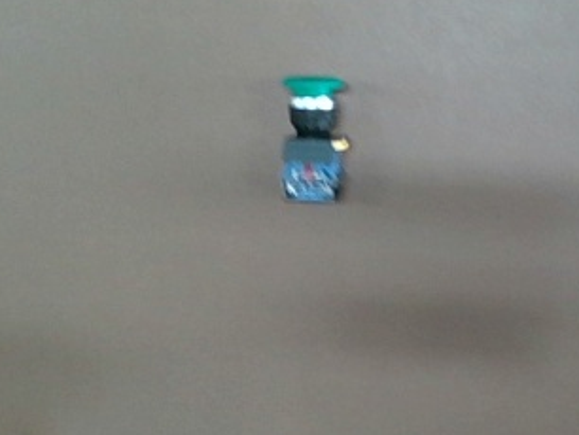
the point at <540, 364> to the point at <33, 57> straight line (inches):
16.1
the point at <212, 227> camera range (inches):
20.6
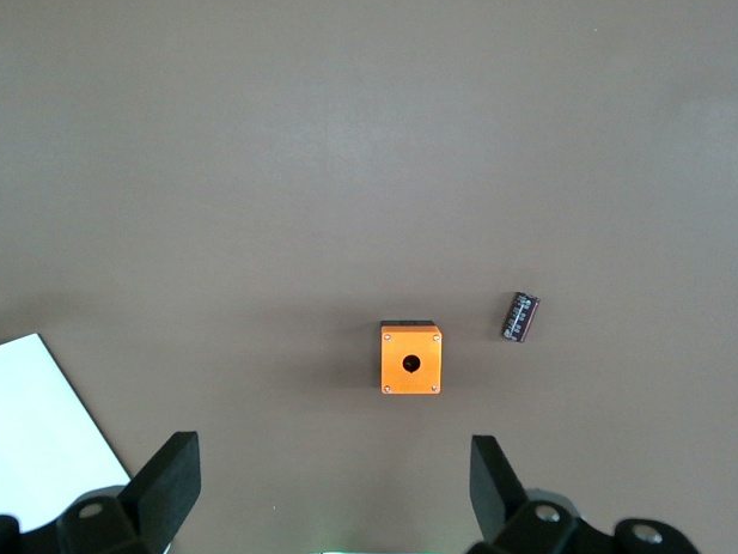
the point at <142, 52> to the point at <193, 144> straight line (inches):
4.9
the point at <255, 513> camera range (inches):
26.2
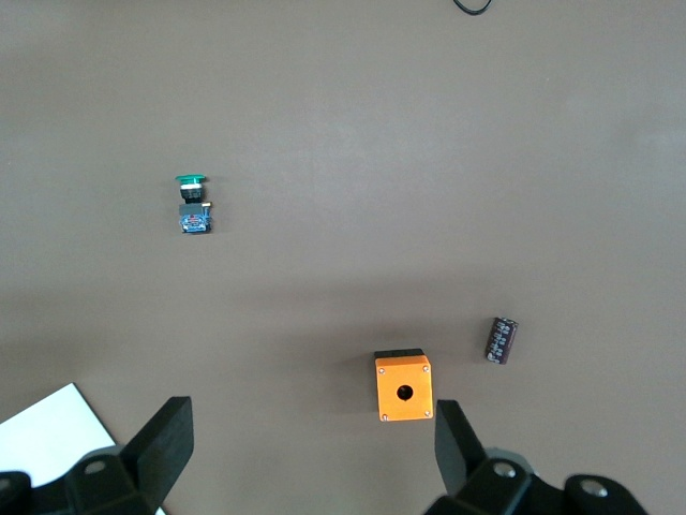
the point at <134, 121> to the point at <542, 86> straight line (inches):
22.6
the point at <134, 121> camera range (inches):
23.0
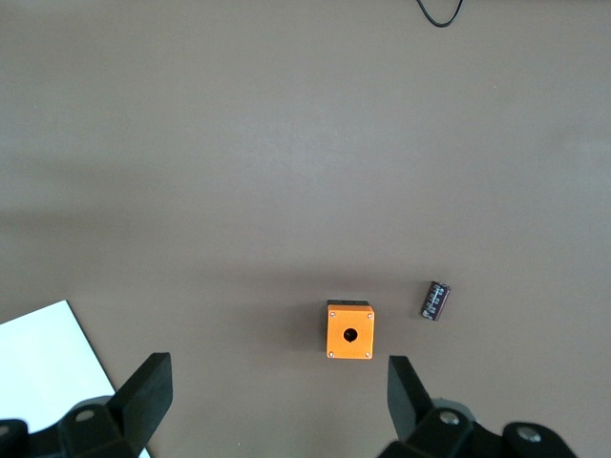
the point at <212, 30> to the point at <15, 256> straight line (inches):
20.4
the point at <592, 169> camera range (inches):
24.3
